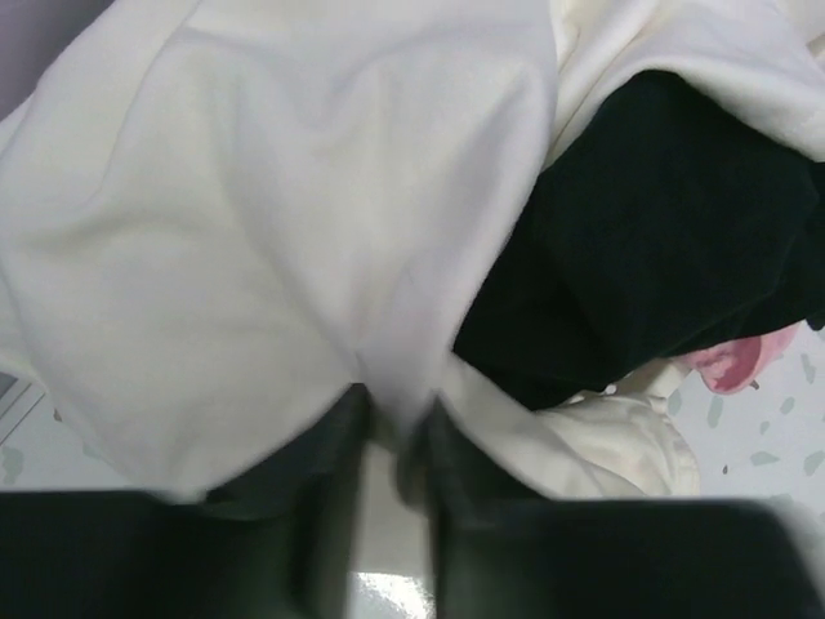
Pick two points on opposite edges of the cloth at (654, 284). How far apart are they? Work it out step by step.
Real size ≈ 10.5 cm
Endpoints: (588, 390), (753, 129)
Size in pixels = √((753 - 588)² + (390 - 129)²) = 309 px
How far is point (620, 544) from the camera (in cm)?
3.2
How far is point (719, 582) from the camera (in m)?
0.030
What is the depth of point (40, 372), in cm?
15.9
